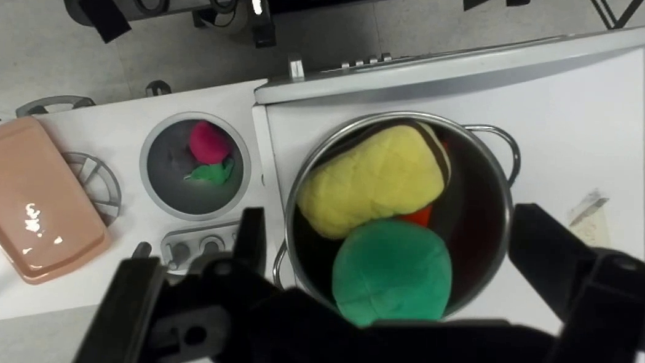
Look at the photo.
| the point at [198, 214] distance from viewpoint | 660 millimetres |
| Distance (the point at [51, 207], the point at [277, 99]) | 522 millimetres |
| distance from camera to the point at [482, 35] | 1062 millimetres |
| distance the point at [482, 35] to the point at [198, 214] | 790 millimetres |
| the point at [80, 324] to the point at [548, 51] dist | 1258 millimetres |
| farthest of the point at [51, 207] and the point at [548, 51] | the point at [51, 207] |
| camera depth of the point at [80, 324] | 1151 millimetres |
